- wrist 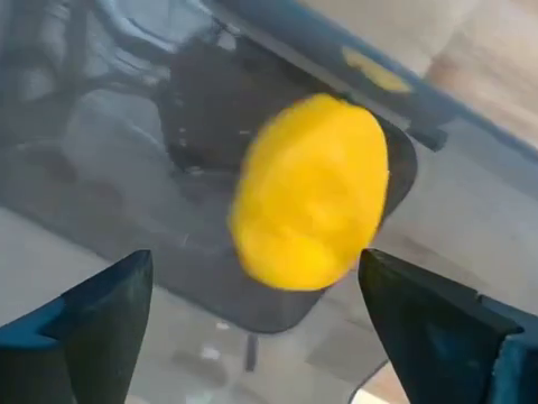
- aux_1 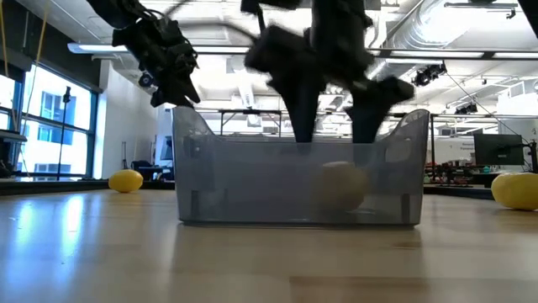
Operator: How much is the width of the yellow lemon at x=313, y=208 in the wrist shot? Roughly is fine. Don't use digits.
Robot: Four centimetres.
